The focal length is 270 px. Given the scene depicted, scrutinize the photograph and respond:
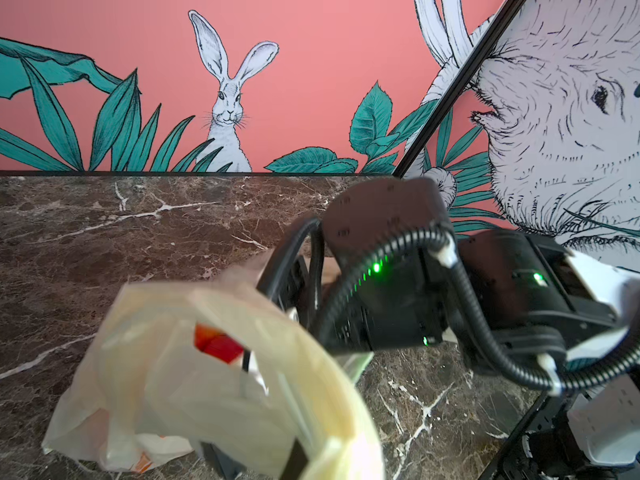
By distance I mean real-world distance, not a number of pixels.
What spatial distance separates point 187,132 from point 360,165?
540mm

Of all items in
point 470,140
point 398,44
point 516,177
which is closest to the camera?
point 398,44

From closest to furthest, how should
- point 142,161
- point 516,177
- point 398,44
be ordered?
point 142,161 → point 398,44 → point 516,177

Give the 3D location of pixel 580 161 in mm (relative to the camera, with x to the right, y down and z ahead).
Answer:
(619, -175, 611)

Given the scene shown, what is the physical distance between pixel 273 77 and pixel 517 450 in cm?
82.0

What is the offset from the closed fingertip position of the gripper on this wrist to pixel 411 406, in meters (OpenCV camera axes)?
(0.159, 0.226, 0.380)

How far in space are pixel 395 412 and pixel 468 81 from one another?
85.6cm

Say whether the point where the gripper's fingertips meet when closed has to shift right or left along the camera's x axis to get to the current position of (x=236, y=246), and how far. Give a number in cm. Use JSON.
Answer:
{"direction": "left", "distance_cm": 16.8}

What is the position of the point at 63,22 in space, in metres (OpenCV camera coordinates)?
(-0.366, -0.292, 0.389)

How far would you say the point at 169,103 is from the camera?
20.71 inches

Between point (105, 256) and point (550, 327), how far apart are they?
0.548 meters

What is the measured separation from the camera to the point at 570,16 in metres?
0.592

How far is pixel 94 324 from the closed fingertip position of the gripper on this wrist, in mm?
422

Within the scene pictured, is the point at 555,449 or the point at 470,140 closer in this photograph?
the point at 555,449

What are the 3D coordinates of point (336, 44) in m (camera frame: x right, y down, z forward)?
(0.037, -0.401, 0.577)

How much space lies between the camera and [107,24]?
0.409m

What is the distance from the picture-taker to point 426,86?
77.9 centimetres

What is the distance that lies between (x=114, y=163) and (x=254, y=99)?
1.025 ft

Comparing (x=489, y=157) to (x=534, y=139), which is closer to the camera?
(x=534, y=139)

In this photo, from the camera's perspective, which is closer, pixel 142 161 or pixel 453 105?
pixel 142 161

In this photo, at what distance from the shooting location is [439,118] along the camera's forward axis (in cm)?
86.9

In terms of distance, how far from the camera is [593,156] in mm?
592

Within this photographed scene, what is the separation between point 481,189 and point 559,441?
0.593 metres

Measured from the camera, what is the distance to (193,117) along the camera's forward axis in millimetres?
563

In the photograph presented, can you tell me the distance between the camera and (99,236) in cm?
45.4

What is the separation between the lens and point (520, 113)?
69.5cm

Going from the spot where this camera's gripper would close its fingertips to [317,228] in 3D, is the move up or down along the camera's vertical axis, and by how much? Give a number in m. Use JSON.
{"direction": "up", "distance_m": 0.053}
